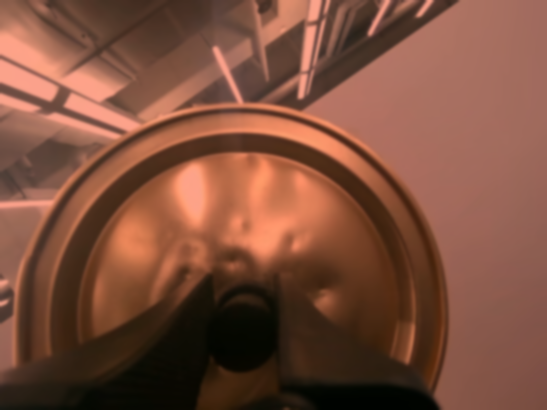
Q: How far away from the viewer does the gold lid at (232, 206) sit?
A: Approximately 14.2 centimetres
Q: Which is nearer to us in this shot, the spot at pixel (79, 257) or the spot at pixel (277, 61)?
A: The spot at pixel (79, 257)
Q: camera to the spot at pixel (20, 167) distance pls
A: Approximately 246.0 centimetres
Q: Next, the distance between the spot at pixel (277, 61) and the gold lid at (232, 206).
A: Approximately 347.0 centimetres
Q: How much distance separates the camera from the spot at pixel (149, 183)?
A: Approximately 13.9 centimetres
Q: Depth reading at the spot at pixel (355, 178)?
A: Approximately 13.9 centimetres
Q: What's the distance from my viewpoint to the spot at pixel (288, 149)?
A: Approximately 14.1 centimetres
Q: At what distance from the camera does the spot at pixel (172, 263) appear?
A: Approximately 13.7 centimetres
